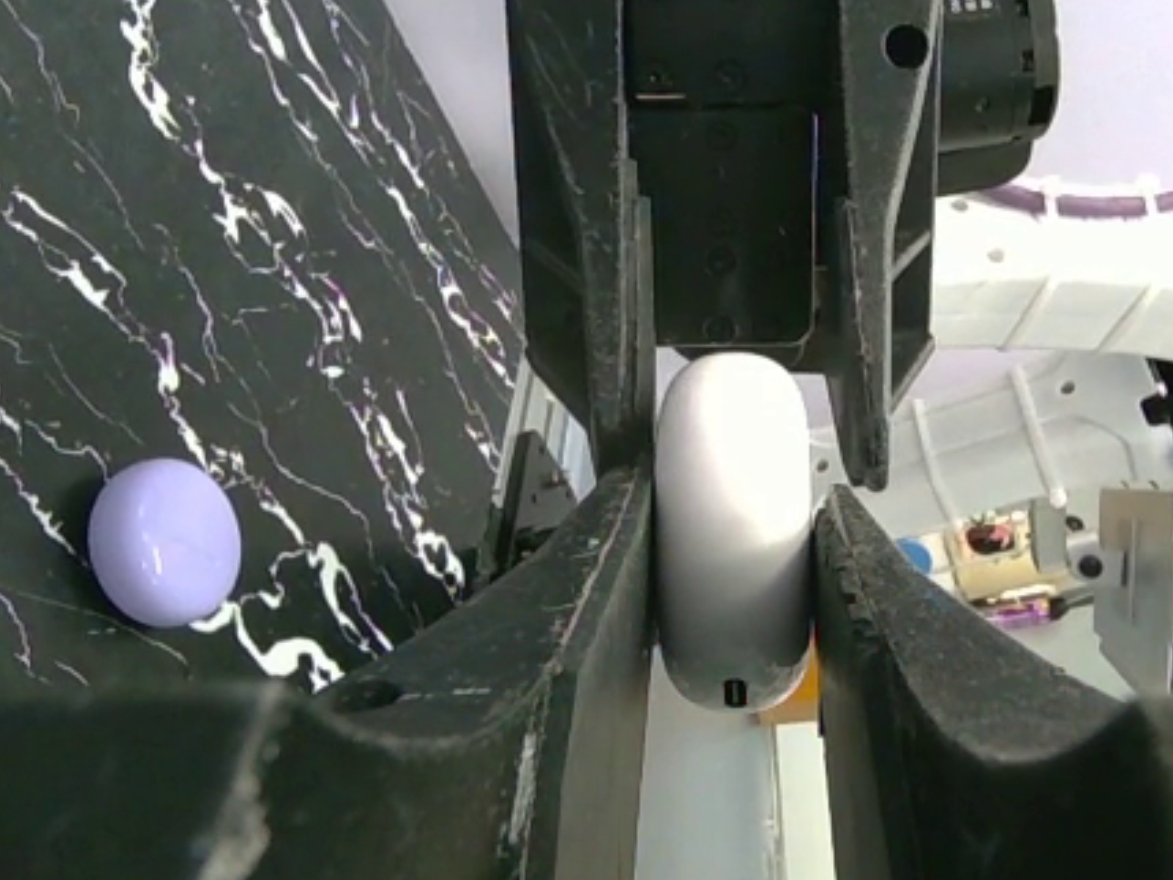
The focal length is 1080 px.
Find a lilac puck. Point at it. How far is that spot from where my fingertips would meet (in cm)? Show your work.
Where the fingertips would meet: pixel (733, 499), depth ≈ 14.9 cm
Lilac puck: pixel (168, 545), depth ≈ 30.3 cm
Forward = object depth - fingertip depth = 30.3 - 14.9 = 15.4 cm
Right of the fingertips ≈ -16.3 cm
Down from the fingertips ≈ 3.3 cm
Straight-line distance = √(forward² + right² + down²) = √(15.4² + (-16.3)² + 3.3²) = 22.7 cm
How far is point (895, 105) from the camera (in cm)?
18.4
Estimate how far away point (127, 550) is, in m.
0.294
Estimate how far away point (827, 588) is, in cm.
11.6
